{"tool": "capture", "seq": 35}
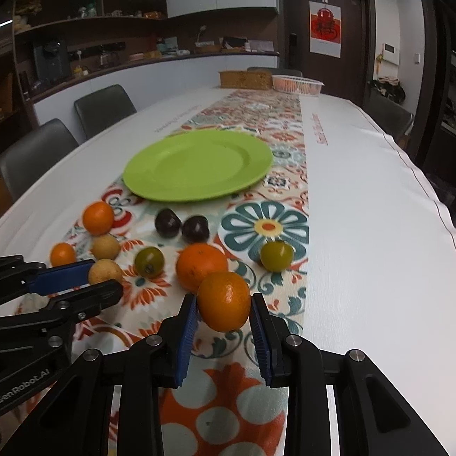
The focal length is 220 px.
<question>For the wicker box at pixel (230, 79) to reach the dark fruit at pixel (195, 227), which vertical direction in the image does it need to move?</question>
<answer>Down</answer>
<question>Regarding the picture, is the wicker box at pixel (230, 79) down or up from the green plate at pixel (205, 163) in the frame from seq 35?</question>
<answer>Up</answer>
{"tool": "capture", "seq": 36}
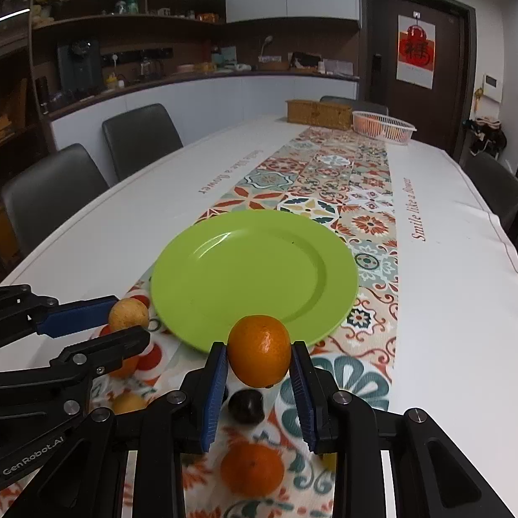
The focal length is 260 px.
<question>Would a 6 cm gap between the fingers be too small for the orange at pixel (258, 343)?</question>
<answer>No</answer>
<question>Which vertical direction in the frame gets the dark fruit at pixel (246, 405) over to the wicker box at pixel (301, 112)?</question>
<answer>Up</answer>
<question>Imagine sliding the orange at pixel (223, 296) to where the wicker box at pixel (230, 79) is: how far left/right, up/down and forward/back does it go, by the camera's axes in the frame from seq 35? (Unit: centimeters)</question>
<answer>3.7 cm to the right, 84.7 cm up, 76.2 cm forward</answer>
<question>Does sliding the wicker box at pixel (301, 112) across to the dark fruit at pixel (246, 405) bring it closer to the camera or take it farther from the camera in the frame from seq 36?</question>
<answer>Closer</answer>
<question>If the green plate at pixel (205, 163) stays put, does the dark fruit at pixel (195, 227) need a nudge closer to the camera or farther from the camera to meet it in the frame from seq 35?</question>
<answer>Farther</answer>
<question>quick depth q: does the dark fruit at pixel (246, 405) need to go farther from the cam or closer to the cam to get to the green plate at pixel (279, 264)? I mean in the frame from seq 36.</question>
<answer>Farther</answer>
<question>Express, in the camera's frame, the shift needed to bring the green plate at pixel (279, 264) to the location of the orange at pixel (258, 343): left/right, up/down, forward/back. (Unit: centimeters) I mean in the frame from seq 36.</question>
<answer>2.3 cm to the left, 4.5 cm down, 18.0 cm back</answer>
